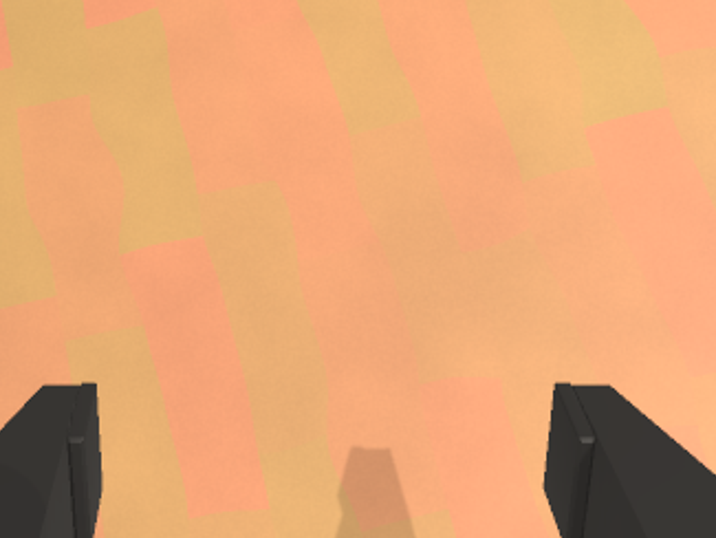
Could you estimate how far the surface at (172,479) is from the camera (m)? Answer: 0.253 m.
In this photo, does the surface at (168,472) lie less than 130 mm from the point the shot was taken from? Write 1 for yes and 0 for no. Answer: 0
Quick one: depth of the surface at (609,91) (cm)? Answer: 27.8 cm.
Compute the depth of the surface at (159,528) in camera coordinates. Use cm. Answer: 25.0 cm.
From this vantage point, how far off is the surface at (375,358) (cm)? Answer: 26.0 cm.
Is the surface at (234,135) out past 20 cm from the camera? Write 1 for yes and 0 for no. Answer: 1
